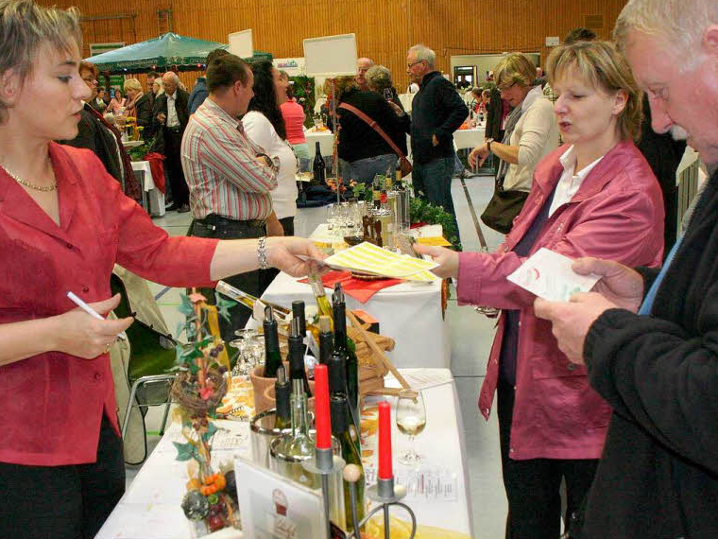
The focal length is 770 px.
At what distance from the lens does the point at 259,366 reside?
1.98 meters

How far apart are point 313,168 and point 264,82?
6.95 meters

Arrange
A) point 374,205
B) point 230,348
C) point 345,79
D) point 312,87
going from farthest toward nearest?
point 312,87 → point 345,79 → point 374,205 → point 230,348

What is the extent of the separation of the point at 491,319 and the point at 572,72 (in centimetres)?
391

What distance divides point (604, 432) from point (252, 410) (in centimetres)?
96

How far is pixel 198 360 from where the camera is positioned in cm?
144

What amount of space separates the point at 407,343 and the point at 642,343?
2340 mm

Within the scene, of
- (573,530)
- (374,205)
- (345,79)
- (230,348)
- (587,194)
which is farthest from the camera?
(345,79)

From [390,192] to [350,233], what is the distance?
0.40 meters

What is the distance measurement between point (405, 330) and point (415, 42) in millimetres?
17391

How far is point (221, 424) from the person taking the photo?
2027mm

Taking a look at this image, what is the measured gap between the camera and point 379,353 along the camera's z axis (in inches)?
77.6

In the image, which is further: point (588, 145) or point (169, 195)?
point (169, 195)

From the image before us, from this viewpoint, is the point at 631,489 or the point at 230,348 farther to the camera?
the point at 230,348

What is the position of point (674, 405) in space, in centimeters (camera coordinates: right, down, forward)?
(39, 17, 95)

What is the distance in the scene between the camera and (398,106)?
8.30 m

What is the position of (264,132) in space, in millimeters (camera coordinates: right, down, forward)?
(-620, -899, 5094)

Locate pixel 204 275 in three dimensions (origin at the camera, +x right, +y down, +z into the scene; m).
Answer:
(-0.41, 0.02, 2.06)

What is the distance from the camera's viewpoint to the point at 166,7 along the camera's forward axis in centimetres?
2001

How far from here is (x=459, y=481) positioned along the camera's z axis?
170 centimetres

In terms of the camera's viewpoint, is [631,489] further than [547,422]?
No

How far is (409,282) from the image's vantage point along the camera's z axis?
11.0ft

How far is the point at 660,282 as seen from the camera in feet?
3.63
